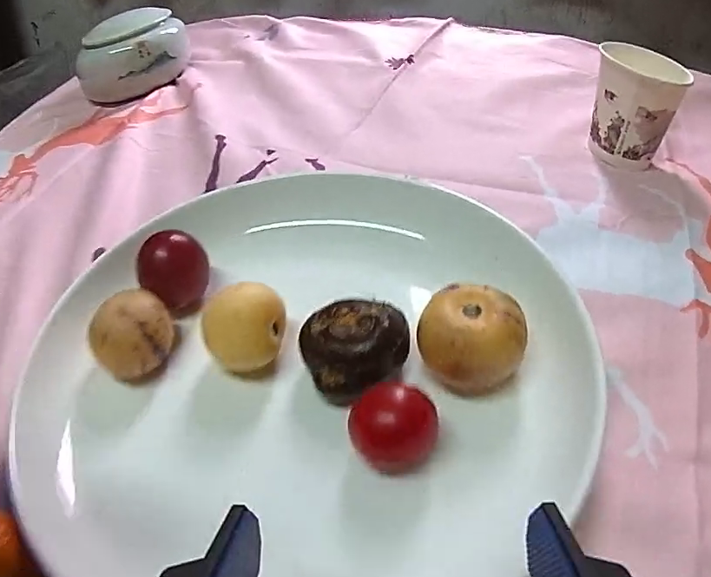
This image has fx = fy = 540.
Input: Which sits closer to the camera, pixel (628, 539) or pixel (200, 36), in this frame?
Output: Pixel (628, 539)
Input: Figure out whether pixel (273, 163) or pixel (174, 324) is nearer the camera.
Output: Pixel (174, 324)
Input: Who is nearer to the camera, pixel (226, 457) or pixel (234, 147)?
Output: Pixel (226, 457)
